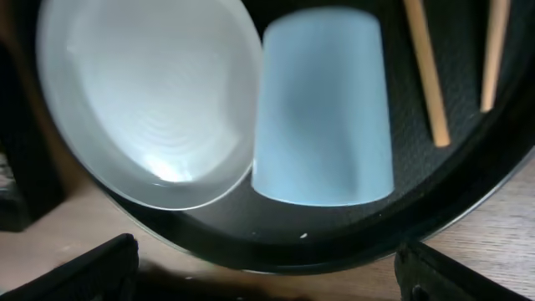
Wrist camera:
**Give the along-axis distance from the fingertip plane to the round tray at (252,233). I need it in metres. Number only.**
0.107

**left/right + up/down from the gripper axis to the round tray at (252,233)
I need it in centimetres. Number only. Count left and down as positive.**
[1.2, 8.9]

